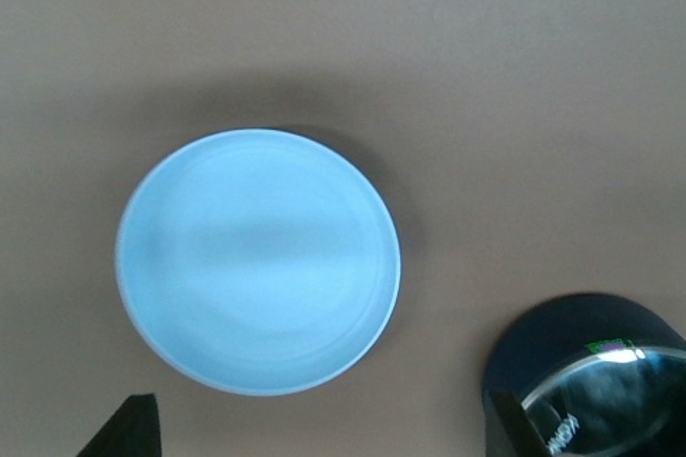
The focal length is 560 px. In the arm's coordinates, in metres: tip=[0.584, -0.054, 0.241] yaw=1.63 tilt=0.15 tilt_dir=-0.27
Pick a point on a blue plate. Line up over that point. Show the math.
Blue plate: at (257, 263)
Going straight down, the gripper lands at: (356, 201)
Offset right in the picture ≈ -0.073 m
Offset up in the picture ≈ -0.047 m
Picture right, in the arm's axes = (cos(yaw), sin(yaw)) = (cos(1.63), sin(1.63)) = (-0.059, 0.998)
Picture up, in the arm's axes = (-sin(yaw), cos(yaw)) = (-0.998, -0.059)
Move = offset right · picture right + offset up · picture up = -0.073 · (-0.059, 0.998) + (-0.047) · (-0.998, -0.059) = (0.051, -0.070) m
Target = tip + move = (0.584, -0.054) + (0.051, -0.070) = (0.635, -0.124) m
Length of the move = √(0.051² + (-0.070)²) = 0.087 m
Lined up already (within 0.02 m)? 0.087 ≥ 0.02, so no
